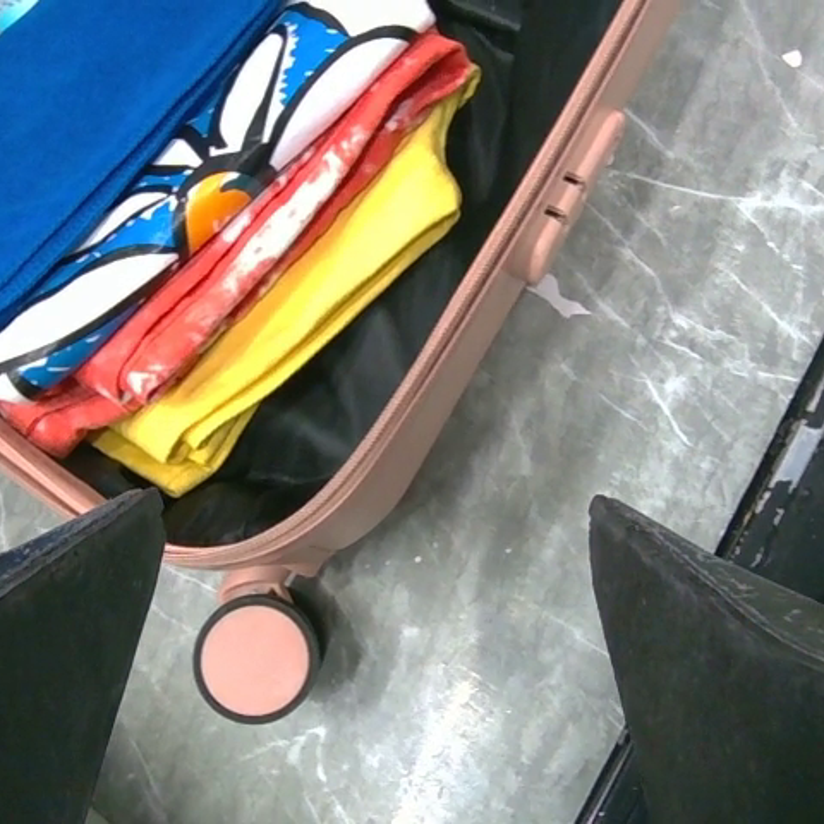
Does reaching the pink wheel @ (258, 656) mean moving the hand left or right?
left
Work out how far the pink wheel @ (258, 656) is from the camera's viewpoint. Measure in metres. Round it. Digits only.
0.32
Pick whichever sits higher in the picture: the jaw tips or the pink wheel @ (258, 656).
the jaw tips
